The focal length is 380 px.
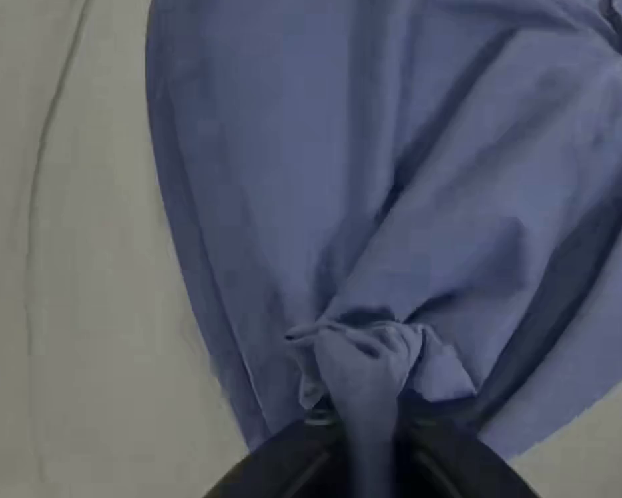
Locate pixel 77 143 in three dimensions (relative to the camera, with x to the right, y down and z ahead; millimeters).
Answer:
(-107, -45, 148)

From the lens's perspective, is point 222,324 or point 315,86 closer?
point 222,324

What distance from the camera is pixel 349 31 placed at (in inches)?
6.95

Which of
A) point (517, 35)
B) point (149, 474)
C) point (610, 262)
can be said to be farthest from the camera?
point (517, 35)

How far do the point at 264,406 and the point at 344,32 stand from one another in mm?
180

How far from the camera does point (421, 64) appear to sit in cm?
17.7

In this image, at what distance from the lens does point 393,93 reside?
166 mm

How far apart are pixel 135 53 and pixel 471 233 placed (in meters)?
0.18

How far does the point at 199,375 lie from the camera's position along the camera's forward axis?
0.456 ft

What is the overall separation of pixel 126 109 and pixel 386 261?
0.13m

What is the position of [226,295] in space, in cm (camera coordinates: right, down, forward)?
(-3.2, 1.8, 14.2)

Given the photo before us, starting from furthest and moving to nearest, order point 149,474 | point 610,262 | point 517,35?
point 517,35 > point 610,262 > point 149,474

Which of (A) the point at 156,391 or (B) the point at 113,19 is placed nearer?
(A) the point at 156,391

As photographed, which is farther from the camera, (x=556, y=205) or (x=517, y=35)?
(x=517, y=35)

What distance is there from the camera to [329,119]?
0.16 meters

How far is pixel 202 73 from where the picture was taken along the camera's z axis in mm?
161

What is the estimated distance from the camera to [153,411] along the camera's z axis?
0.13 meters

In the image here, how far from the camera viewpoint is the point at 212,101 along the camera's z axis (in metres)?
0.16

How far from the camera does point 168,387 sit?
5.39 inches

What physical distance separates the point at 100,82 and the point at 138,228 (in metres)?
0.08

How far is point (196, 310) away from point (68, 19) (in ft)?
0.59

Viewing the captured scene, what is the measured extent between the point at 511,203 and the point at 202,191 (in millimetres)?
134

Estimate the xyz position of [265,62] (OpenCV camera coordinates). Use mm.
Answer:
(-24, -87, 165)
